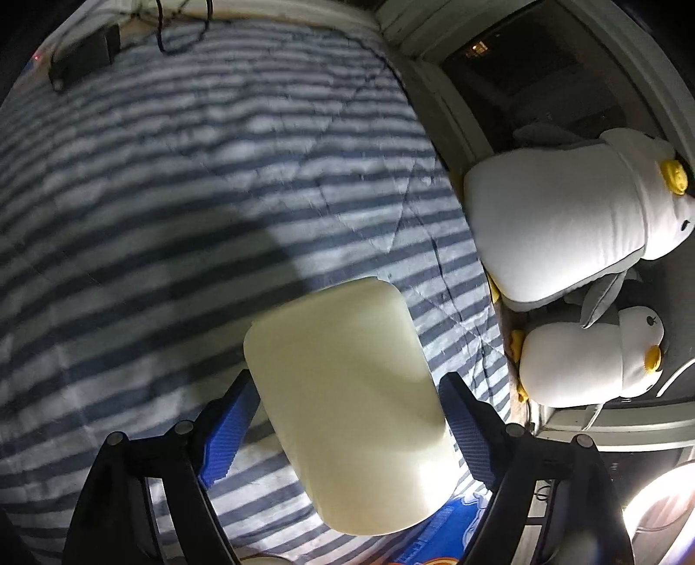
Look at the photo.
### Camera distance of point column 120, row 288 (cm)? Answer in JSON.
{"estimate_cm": 9.9}

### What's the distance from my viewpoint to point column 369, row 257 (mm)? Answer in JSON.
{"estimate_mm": 182}

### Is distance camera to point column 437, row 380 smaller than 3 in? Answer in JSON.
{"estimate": false}

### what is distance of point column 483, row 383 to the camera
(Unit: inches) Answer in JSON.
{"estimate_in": 9.0}

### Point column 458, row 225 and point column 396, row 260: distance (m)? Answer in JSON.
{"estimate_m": 0.093}

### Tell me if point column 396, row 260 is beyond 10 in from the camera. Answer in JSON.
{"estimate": false}

